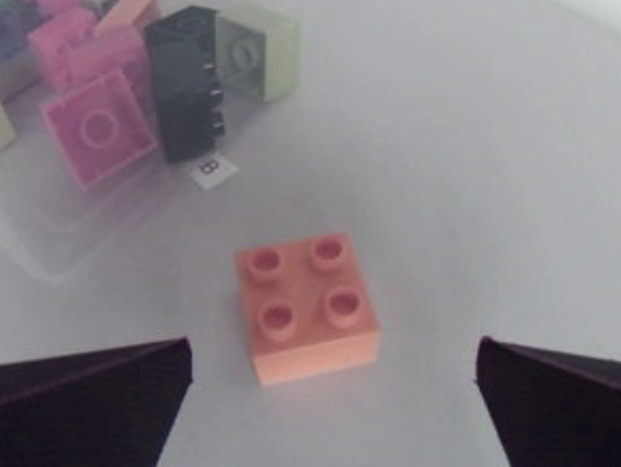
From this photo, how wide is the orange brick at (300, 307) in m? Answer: 0.031 metres.
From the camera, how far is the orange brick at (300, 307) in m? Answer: 0.117 metres.
